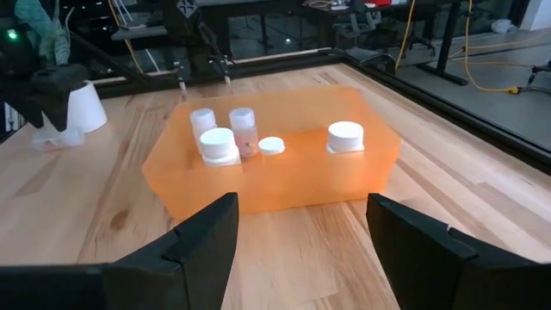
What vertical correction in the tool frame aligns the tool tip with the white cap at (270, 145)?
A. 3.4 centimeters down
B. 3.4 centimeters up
A.
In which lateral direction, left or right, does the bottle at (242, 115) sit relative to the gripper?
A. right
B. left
B.
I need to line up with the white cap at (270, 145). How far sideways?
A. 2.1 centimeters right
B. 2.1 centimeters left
B.
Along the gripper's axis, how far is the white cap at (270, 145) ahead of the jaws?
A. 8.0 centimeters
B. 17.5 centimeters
B.
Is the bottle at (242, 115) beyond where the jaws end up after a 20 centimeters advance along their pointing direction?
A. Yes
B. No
A.
